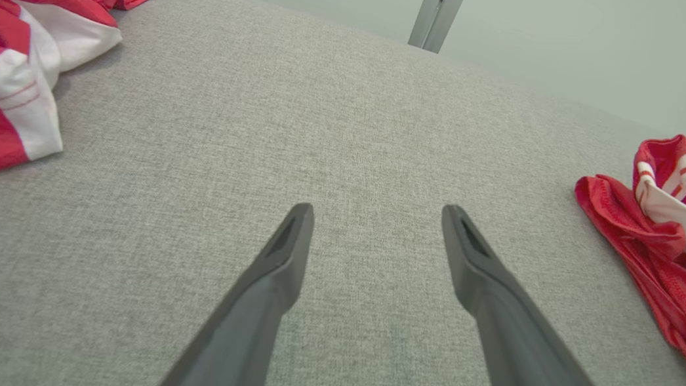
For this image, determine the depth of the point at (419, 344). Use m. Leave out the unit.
0.147
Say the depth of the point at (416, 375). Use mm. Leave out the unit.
139
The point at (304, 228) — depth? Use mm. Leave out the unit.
95
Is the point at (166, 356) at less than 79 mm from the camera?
no
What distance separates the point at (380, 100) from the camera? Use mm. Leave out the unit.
266
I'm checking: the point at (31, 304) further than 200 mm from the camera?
no
